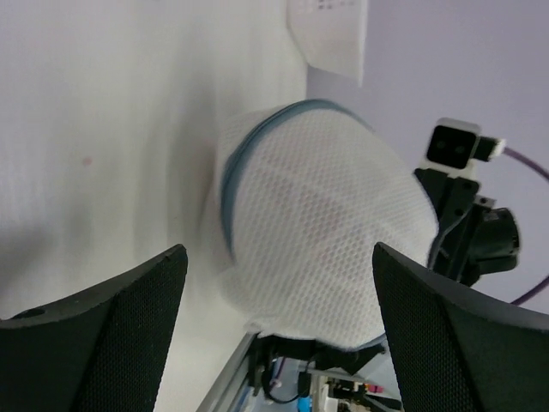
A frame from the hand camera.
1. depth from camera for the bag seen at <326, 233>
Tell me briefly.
The distance between the lens and the bag seen at <326, 233> is 18.3 cm.
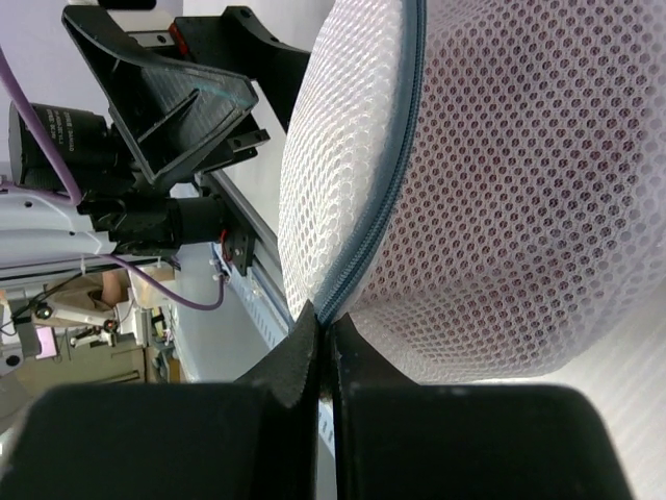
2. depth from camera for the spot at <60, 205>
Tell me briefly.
The distance between the lens and the spot at <60, 205> is 33.5 cm.
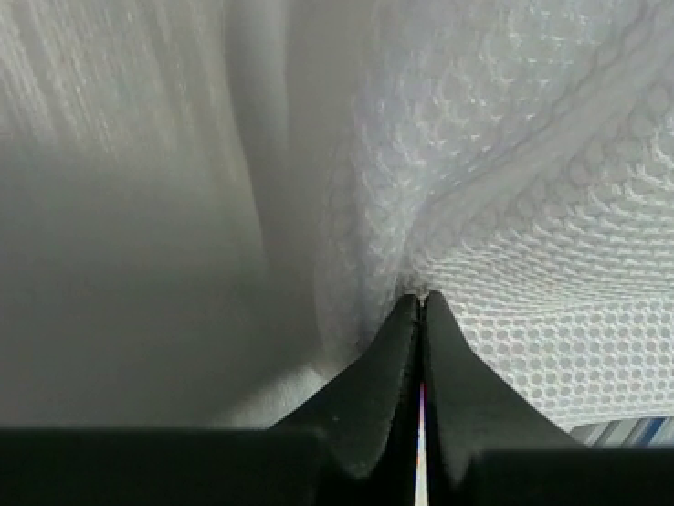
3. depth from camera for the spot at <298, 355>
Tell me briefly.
The distance between the lens and the spot at <298, 355> is 13.6 cm.
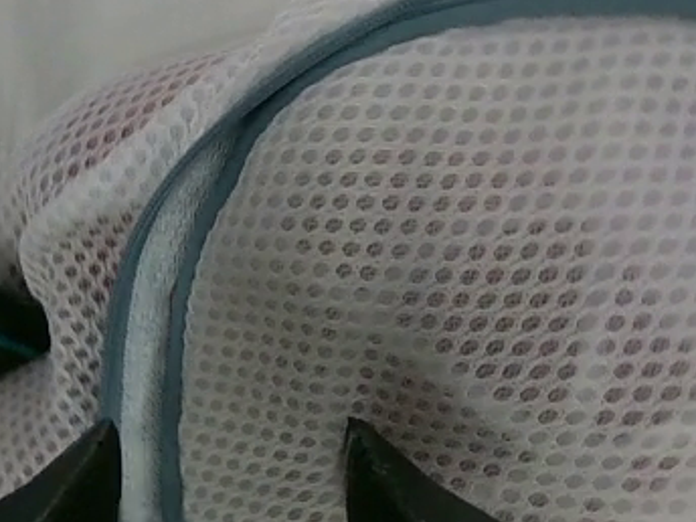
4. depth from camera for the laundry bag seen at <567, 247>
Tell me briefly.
The distance between the lens and the laundry bag seen at <567, 247> is 14.8 cm.
